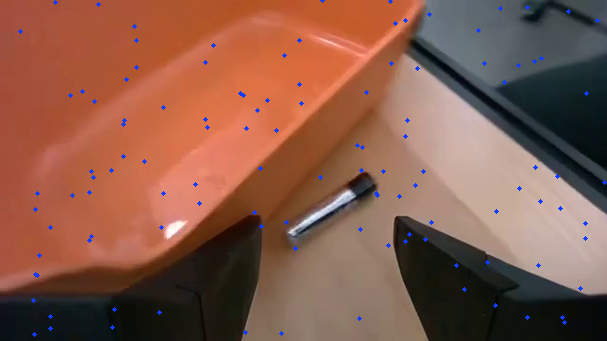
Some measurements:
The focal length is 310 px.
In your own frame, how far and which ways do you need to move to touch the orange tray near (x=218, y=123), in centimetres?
6.2 centimeters left, 2.1 centimeters up, 8.5 centimeters forward

